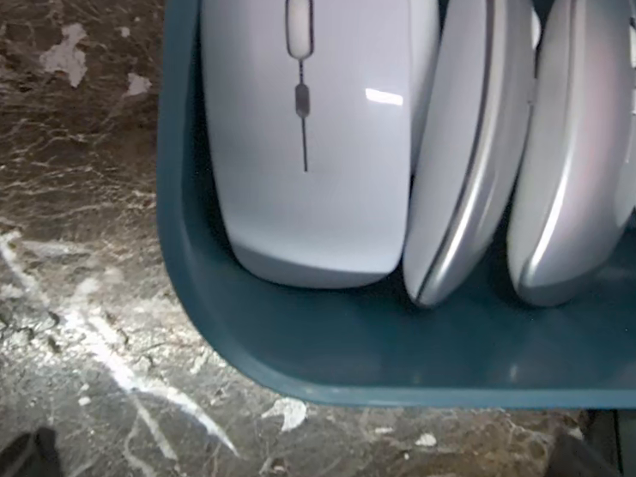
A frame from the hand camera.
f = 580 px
- point (518,141) / point (566,54) distance (mm): 31
- point (620,298) z-depth (mm): 232
- distance camera to point (518,141) (mm): 178
- point (566,54) depth (mm): 179
- point (61,278) distance from lens (mm): 197
- point (19,114) vs point (331,15) farther: point (19,114)
